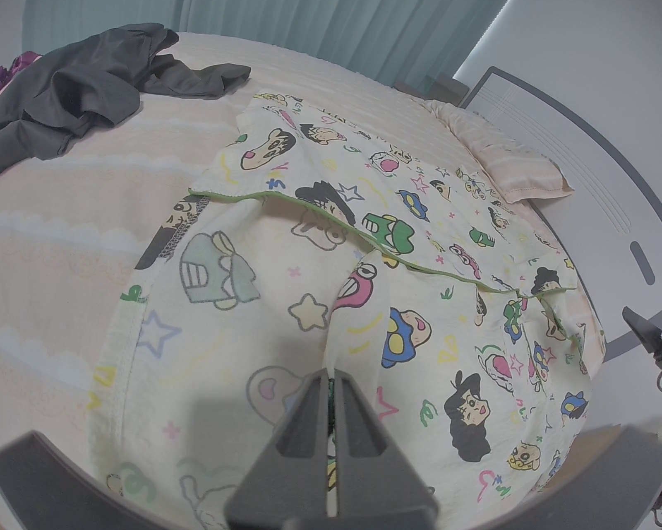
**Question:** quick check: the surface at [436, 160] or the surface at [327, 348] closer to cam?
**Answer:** The surface at [327, 348]

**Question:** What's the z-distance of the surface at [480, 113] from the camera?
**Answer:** 88.4 cm

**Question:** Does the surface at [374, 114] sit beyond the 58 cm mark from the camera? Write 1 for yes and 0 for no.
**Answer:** 0

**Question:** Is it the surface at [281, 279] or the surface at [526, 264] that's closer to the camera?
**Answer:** The surface at [281, 279]

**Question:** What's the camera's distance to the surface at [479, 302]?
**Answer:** 20.0 cm

